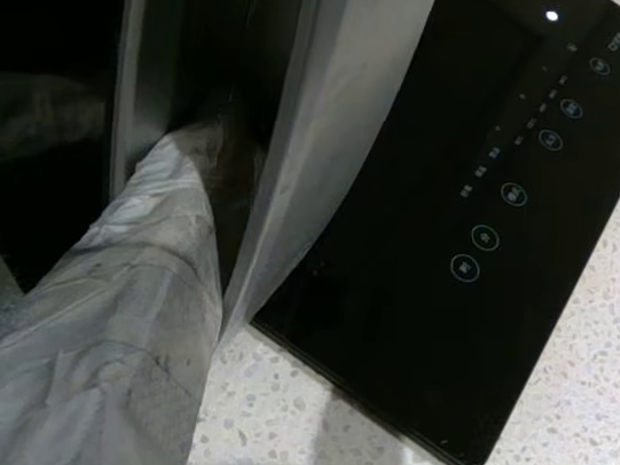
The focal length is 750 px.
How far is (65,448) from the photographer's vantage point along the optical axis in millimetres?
74

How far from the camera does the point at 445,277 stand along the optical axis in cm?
29.1

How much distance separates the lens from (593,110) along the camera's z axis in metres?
0.370

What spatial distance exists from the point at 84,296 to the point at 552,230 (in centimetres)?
26.6

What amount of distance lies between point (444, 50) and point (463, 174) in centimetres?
8.0

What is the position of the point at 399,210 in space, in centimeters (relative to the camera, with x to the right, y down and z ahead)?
(3.7, -0.9, 30.5)

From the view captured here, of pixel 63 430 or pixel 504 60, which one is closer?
pixel 63 430

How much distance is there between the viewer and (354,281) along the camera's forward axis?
0.921ft

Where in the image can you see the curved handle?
[335, 30]

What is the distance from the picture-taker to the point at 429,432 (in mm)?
255

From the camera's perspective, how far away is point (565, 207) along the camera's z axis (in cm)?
32.9

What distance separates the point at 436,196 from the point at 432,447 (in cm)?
10.7

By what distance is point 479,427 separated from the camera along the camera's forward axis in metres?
0.259

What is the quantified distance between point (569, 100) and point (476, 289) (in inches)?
5.47

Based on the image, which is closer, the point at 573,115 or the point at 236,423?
the point at 236,423

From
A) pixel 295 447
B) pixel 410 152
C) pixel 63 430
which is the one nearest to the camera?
pixel 63 430

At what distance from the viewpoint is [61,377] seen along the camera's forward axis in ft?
0.258

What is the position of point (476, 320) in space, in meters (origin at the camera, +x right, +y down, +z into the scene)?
(0.064, 0.034, 0.283)
